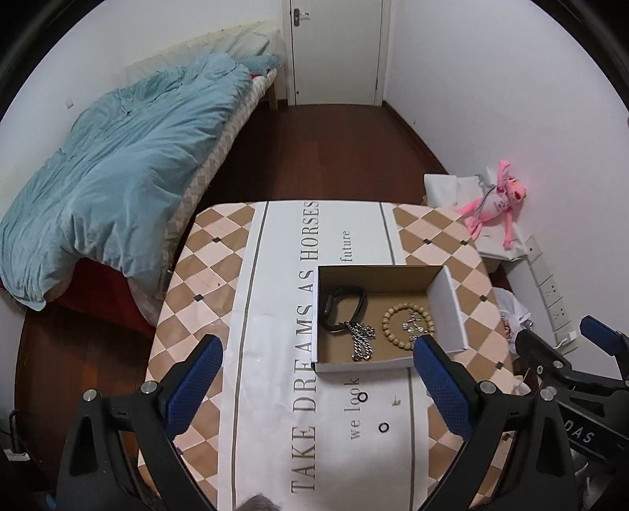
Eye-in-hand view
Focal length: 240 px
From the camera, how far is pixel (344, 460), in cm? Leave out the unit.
22.2

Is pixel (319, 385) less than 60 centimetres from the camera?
yes

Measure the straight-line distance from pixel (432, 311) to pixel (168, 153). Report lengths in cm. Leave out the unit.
60.0

